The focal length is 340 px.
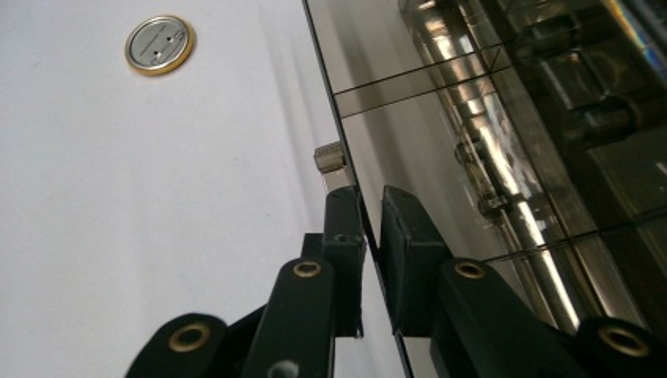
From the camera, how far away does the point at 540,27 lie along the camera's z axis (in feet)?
0.278

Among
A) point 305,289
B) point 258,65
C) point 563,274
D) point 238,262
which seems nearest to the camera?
point 305,289

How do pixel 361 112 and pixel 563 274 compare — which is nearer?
pixel 563 274

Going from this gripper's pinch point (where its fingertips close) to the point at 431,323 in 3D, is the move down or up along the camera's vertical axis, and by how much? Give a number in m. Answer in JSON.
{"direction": "down", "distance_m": 0.023}

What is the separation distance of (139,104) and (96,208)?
0.214ft

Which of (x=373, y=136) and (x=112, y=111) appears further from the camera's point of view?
(x=112, y=111)

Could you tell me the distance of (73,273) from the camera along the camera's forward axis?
17.4 cm

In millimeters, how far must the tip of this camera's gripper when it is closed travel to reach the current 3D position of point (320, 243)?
34

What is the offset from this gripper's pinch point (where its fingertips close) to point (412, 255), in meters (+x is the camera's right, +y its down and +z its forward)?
(0.008, 0.008, -0.040)

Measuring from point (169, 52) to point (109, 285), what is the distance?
13.8cm

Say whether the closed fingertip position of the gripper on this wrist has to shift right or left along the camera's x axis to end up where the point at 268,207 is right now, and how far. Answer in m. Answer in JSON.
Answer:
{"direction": "left", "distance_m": 0.042}

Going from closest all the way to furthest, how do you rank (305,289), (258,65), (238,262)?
1. (305,289)
2. (238,262)
3. (258,65)

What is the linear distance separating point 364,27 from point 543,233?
14.6 centimetres

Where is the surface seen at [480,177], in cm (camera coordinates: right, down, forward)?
(7.0, -0.6, 16.3)

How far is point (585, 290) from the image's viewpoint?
12.9 cm

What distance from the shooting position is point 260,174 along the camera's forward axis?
0.587 feet

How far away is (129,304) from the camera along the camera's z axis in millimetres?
165

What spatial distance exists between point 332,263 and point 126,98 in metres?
0.197

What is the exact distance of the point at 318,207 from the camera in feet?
0.556

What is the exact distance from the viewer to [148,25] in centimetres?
21.9

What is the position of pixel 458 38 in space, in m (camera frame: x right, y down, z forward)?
(0.069, -0.083, 0.188)

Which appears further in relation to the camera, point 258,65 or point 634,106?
point 258,65

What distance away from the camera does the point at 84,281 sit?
0.563 ft

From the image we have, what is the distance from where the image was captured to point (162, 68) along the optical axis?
206 mm

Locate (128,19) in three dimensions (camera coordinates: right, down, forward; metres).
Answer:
(-0.138, -0.114, 0.228)

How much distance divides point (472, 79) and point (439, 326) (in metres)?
0.148

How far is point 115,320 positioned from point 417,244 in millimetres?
161
